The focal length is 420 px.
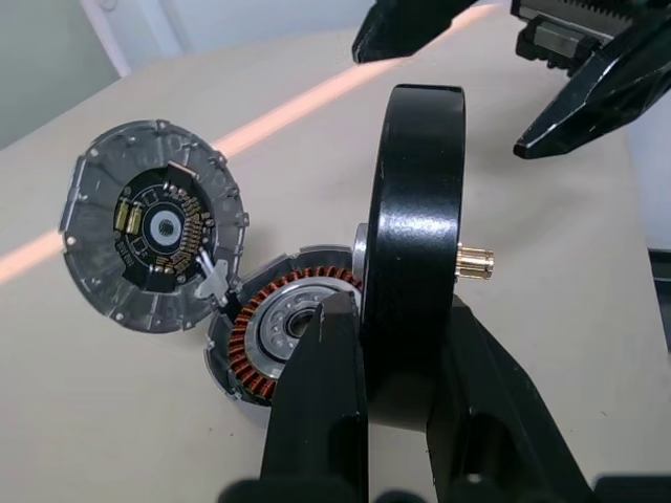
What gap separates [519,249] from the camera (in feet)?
0.71

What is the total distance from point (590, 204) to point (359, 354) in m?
0.22

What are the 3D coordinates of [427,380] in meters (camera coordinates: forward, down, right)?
(0.072, 0.022, 0.016)

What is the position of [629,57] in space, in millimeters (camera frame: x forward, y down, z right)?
(113, -54, 80)

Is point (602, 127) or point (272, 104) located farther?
point (272, 104)

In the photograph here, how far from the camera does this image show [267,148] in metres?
0.37

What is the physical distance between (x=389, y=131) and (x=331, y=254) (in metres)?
0.12

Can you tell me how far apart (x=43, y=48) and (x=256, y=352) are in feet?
3.22

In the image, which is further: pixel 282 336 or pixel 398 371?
pixel 282 336

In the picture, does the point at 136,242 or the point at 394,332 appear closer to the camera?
the point at 394,332

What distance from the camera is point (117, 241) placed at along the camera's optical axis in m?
0.15

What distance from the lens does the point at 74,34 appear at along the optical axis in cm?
87.9

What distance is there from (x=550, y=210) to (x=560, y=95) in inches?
5.22

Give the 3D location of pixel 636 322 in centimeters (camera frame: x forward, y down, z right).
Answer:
(17.5, 2.9, 12.8)

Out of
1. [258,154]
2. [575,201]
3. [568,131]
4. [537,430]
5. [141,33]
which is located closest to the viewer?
[537,430]

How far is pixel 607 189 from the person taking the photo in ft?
0.78

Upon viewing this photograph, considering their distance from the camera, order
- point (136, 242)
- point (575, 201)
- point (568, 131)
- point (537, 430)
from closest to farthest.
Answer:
point (537, 430), point (568, 131), point (136, 242), point (575, 201)

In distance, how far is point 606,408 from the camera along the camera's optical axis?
153 mm

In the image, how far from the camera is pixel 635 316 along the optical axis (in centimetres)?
17.7

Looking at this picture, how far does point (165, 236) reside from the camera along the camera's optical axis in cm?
17.2

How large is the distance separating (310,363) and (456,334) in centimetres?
2.6

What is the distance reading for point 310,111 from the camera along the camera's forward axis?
1.348ft

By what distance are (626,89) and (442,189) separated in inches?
3.21
